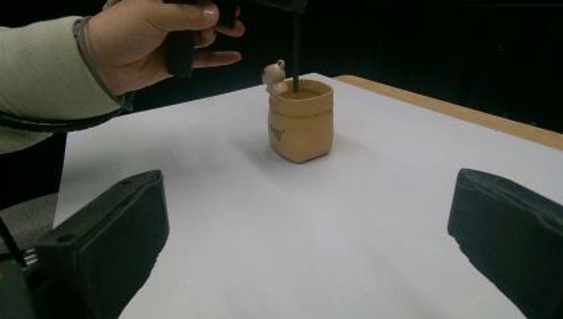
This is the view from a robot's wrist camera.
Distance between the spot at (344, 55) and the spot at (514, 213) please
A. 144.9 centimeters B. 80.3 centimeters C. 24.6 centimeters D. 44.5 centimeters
A
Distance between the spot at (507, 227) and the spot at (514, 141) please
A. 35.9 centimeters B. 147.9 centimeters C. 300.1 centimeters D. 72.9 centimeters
A
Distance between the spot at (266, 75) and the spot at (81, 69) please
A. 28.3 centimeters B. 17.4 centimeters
B
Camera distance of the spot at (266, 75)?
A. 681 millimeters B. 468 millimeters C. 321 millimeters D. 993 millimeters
C
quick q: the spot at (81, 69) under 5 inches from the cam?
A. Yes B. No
B
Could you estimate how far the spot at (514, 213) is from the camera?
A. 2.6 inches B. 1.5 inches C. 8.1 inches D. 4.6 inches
A
